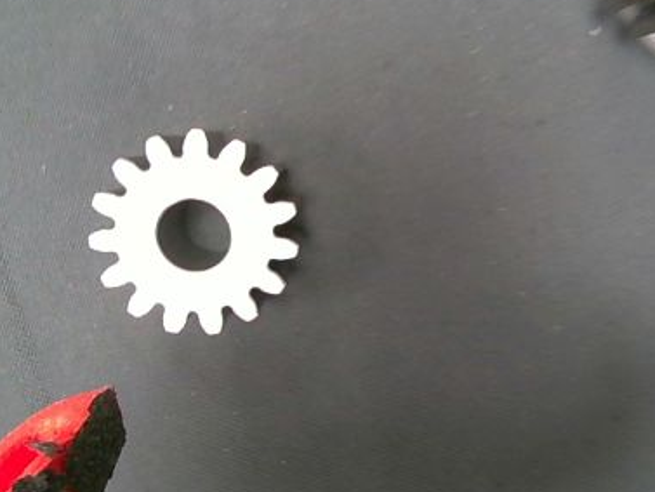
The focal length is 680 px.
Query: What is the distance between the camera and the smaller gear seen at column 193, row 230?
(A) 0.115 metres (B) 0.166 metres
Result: (B) 0.166 metres
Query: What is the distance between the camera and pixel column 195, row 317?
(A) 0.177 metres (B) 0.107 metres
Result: (A) 0.177 metres
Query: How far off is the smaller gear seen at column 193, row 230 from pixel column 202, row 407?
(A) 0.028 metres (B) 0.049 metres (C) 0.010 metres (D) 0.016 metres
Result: (B) 0.049 metres
